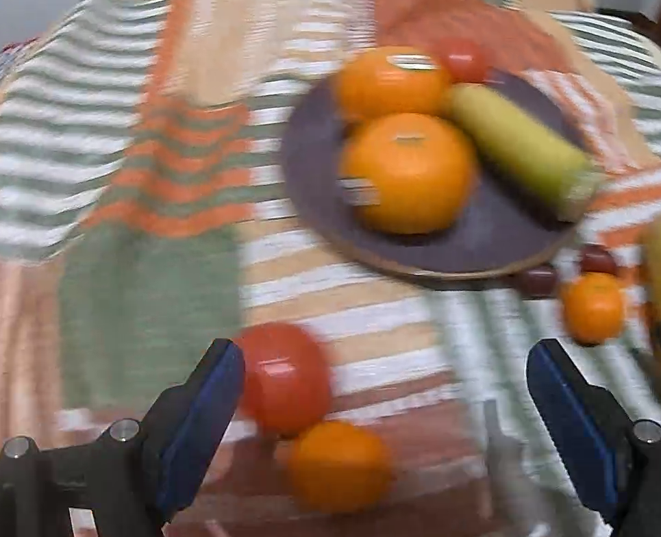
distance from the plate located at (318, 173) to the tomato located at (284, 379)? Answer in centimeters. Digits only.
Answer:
12.1
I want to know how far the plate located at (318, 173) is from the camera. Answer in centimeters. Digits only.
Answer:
22.6
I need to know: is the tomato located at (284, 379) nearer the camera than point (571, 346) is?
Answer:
yes
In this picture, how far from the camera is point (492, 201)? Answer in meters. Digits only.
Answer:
0.218
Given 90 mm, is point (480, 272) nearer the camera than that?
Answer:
no
